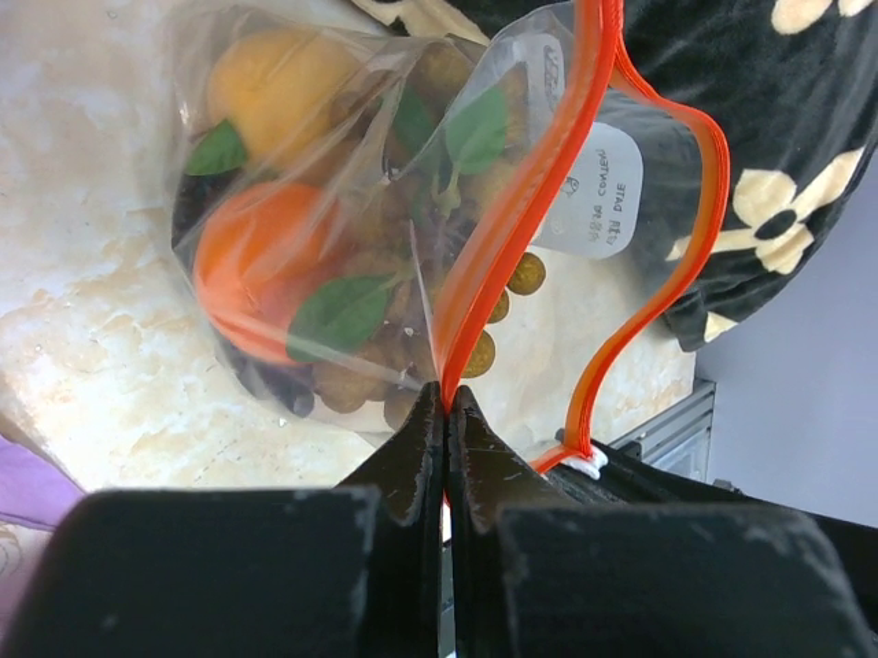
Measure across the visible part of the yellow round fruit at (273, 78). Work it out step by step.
Real size ≈ 7.2 cm
Opposite edges: (236, 42), (329, 134)
Size in the image = √((329 − 236)² + (134 − 42)²) = 131 px
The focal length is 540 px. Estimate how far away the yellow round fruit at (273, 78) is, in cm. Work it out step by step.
Distance from the camera = focal length × real size / size in the image = 540 × 7.2 / 131 = 29.7 cm
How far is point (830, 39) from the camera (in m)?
0.327
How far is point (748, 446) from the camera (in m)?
0.781
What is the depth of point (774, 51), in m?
0.319
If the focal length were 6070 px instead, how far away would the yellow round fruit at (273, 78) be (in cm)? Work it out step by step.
Distance from the camera = focal length × real size / size in the image = 6070 × 7.2 / 131 = 333.6 cm
